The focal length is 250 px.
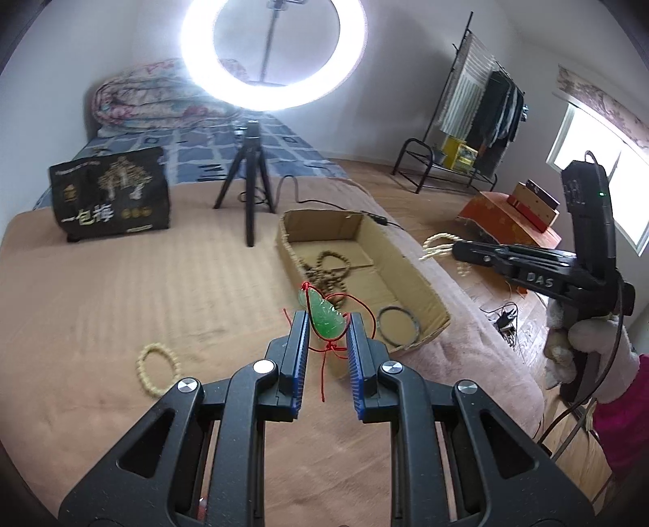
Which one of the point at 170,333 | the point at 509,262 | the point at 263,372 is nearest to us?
the point at 263,372

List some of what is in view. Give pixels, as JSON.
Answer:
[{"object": "jade pendant", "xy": [323, 316]}]

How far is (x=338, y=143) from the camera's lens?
1.867m

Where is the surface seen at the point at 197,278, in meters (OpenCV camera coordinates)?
(-0.181, 0.032, 0.320)

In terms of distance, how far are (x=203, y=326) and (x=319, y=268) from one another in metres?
0.190

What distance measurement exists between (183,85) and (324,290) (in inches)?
39.77

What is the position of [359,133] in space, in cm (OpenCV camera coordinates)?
(28.1, -100.8, 188.2)

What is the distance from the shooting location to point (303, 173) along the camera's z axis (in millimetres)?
714

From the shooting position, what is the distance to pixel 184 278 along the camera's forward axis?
12.29 inches

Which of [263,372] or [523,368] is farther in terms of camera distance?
[523,368]

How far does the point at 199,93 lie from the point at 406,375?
115.2 cm

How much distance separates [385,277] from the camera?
0.412 metres

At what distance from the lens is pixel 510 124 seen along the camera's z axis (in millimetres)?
1611

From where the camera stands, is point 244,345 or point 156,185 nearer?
point 244,345

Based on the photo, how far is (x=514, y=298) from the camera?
1.116 m

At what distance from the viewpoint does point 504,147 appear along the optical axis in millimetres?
1830

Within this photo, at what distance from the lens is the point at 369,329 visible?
32.5 cm

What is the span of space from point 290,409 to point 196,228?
411mm
